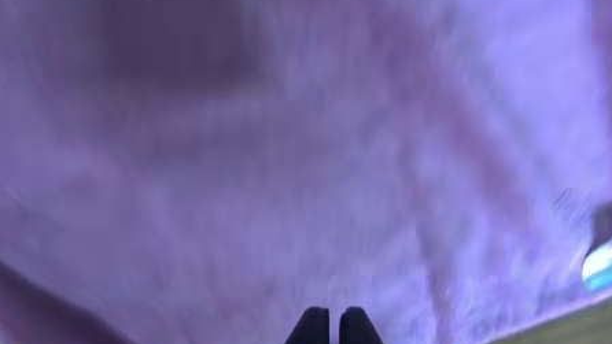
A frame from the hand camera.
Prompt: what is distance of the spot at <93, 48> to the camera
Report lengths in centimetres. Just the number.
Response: 13

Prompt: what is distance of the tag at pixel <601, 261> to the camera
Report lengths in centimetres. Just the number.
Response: 21

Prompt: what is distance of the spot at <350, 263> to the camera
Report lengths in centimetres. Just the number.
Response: 17

